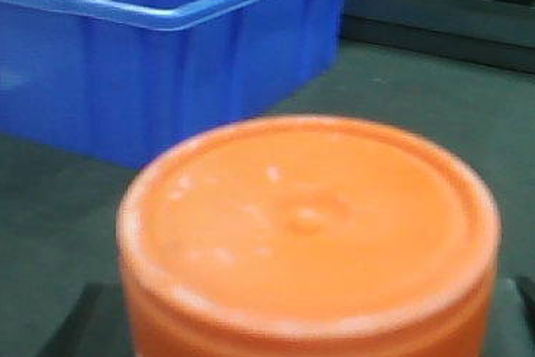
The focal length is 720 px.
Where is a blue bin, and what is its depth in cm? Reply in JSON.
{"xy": [109, 45], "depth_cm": 67.4}
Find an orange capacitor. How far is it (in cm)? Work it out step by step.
Position in the image: (308, 257)
Opposite edges: (129, 309), (487, 309)
Size in pixels = 487 − 129 = 358 px
True size ≈ 4.1 cm
Distance = focal length × true size / size in pixels = 720 × 4.1 / 358 = 8.2 cm
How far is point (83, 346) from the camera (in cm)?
9.7
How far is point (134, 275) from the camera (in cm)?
8.2
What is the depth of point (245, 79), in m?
0.815
